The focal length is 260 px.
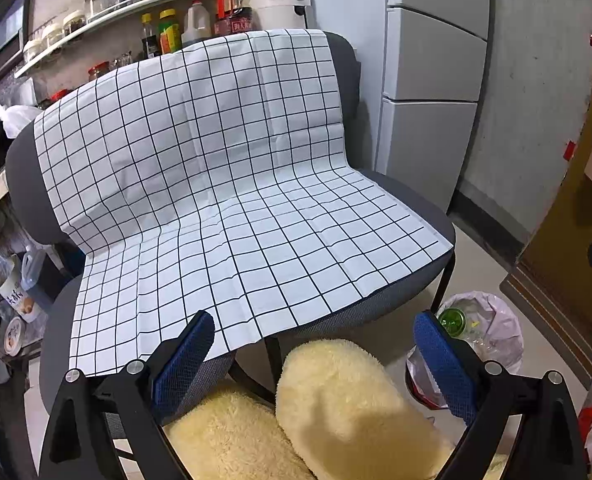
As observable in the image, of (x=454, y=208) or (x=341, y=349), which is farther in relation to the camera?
(x=454, y=208)

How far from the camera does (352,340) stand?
0.742 m

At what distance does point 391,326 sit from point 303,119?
2.193 feet

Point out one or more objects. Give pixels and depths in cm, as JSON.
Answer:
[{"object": "white checked cloth", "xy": [227, 218], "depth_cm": 48.2}, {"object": "green-capped bottle", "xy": [451, 318], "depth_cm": 44.2}, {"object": "pale pink bag", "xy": [501, 325], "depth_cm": 46.5}]

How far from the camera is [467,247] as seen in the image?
3.208 ft

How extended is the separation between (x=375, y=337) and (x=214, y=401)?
60.0cm

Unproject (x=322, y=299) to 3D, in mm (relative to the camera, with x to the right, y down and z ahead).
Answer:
(35, 79, 332)

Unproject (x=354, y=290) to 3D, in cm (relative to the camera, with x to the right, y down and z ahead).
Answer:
(8.0, 6.9, 33.8)

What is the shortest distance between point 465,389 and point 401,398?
0.258 metres

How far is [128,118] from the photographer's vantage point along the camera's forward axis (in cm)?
36.0

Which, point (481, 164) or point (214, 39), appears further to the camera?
point (481, 164)

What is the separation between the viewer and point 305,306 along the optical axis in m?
0.326

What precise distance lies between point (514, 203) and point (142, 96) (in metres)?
1.289

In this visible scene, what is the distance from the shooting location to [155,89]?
0.363 metres

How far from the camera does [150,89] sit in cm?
35.9

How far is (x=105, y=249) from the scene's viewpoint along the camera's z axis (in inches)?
18.38

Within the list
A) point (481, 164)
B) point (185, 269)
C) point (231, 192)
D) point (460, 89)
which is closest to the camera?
point (185, 269)

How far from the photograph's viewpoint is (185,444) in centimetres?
23.0
